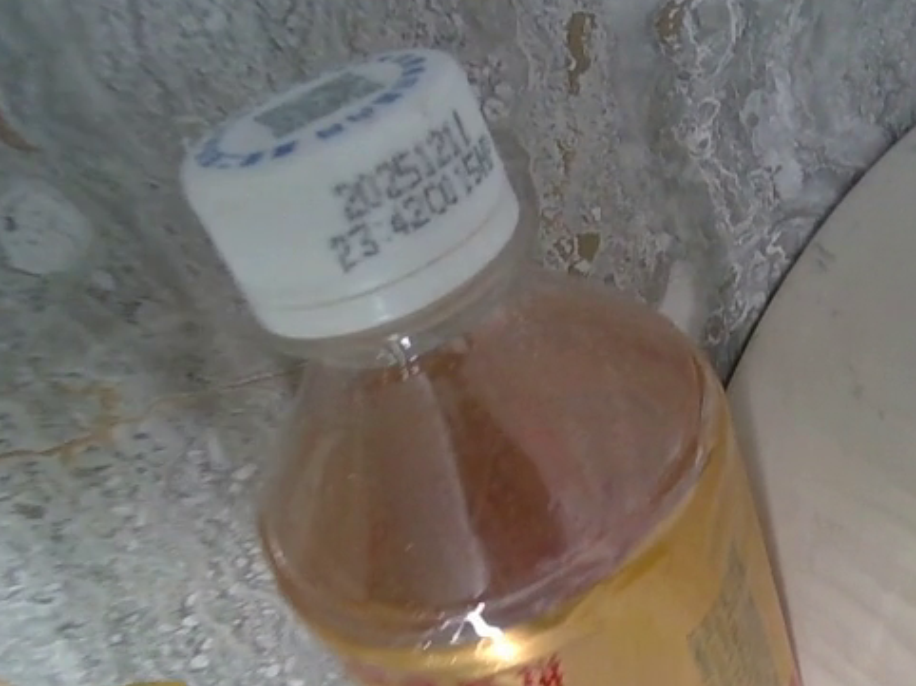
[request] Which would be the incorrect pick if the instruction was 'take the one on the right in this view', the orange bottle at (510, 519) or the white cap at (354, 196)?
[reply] The white cap
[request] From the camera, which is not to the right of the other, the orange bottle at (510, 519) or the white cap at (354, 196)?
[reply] The white cap
